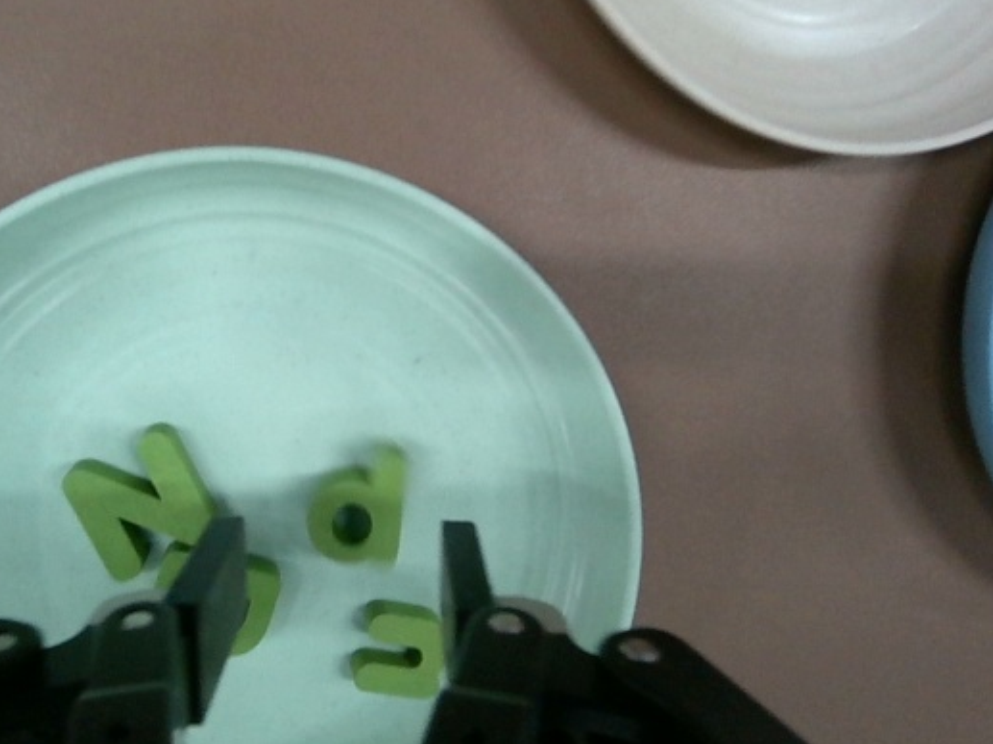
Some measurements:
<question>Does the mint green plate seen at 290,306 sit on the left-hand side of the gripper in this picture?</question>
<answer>Yes.</answer>
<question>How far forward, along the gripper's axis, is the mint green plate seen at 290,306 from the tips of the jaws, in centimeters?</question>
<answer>3.4</answer>
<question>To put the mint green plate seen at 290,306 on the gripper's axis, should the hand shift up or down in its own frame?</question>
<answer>up</answer>
